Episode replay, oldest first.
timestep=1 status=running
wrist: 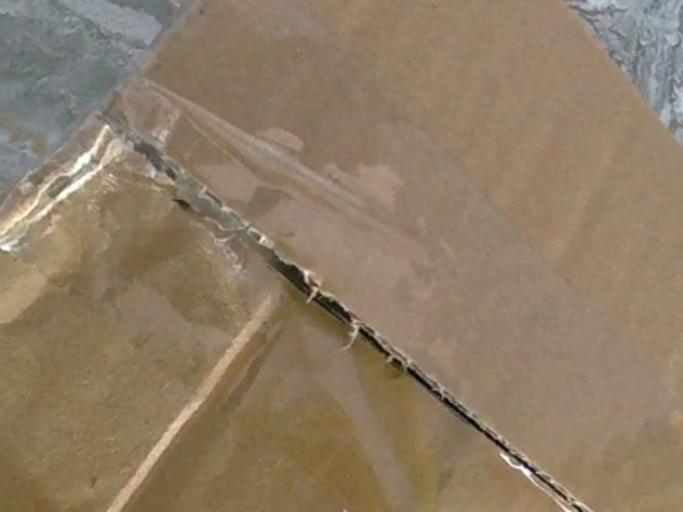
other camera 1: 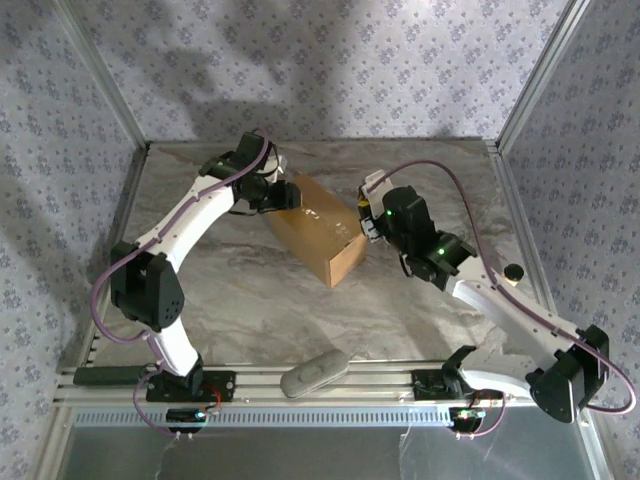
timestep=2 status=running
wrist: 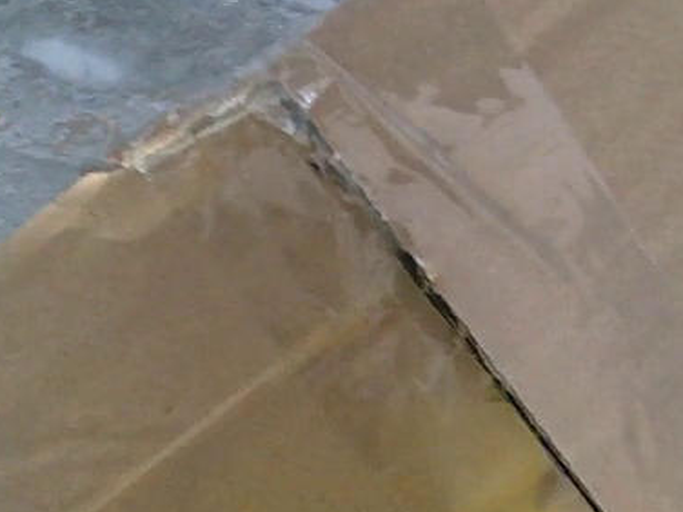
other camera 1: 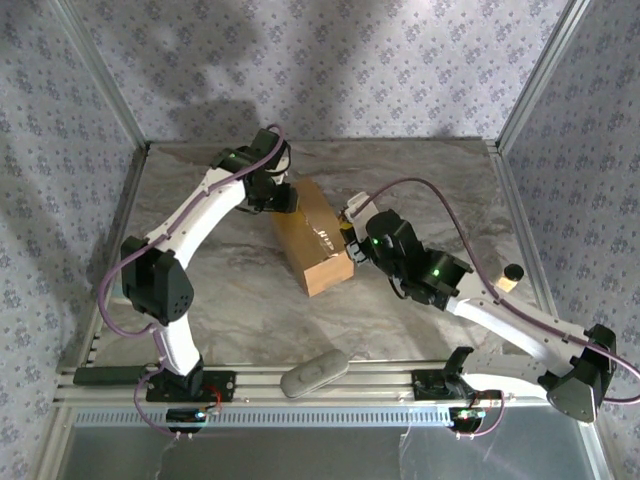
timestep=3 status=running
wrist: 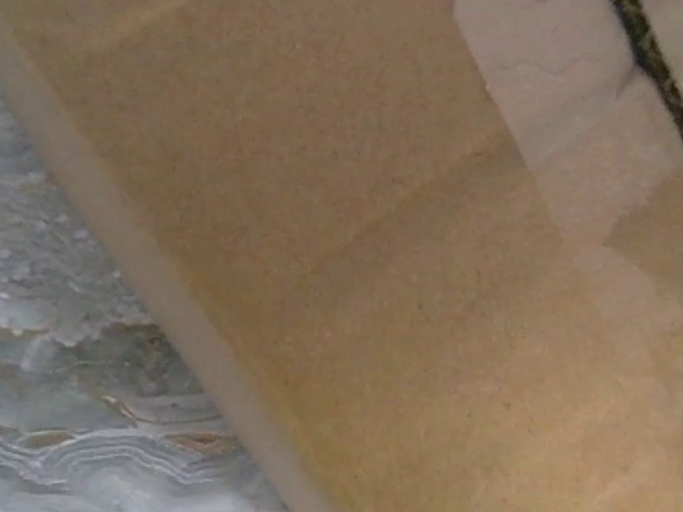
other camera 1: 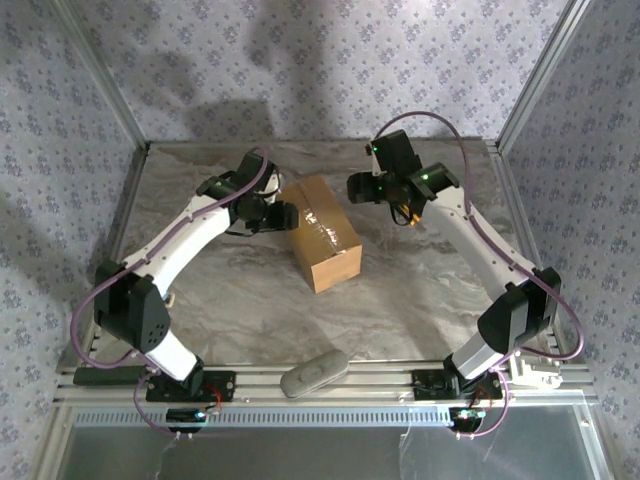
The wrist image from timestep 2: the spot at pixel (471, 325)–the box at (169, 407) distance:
4.1 cm
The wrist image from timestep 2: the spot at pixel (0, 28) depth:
24.2 cm
